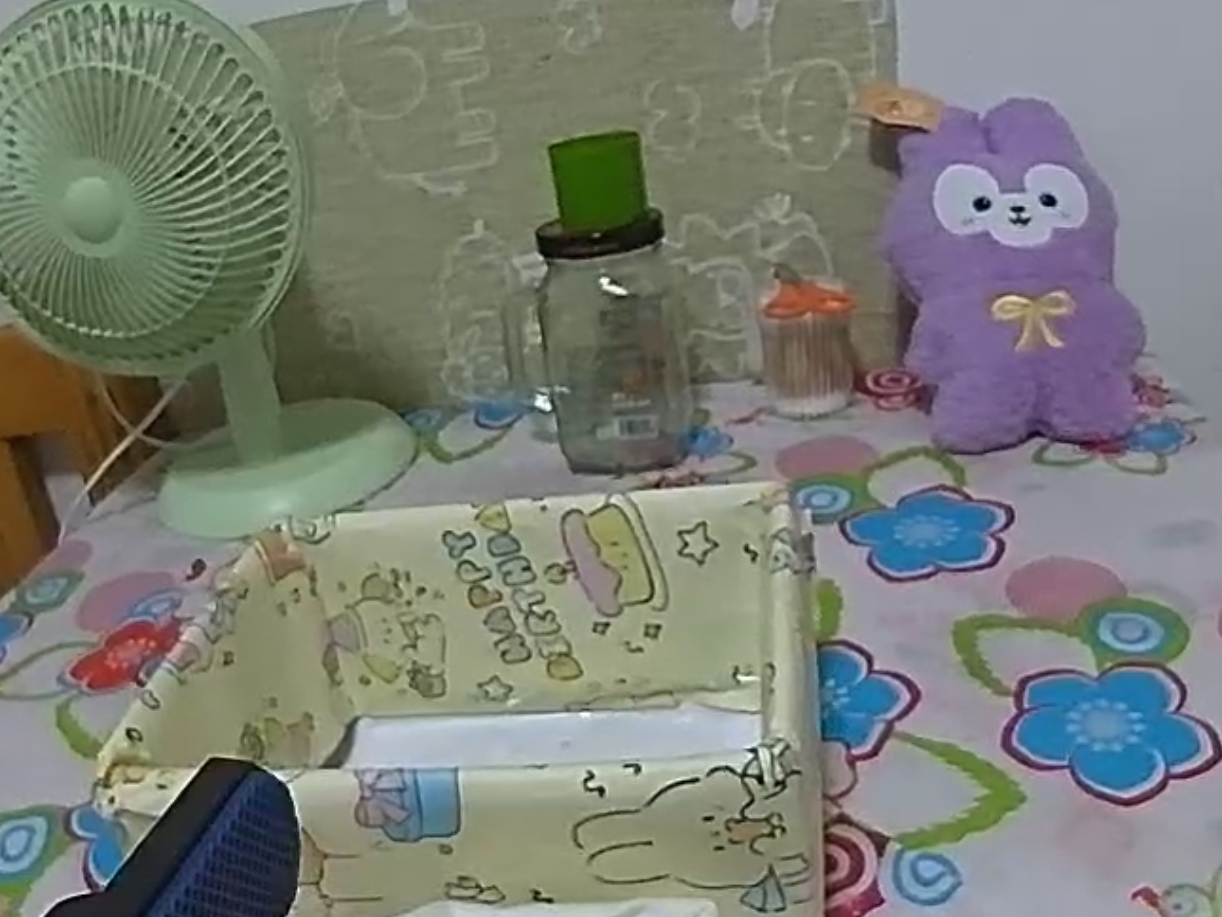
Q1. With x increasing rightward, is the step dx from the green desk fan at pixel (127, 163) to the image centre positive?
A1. yes

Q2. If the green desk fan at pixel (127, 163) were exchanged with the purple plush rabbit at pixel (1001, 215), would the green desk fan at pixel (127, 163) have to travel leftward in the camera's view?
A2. no

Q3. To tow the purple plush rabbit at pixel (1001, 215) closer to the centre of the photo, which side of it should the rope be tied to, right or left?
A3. left

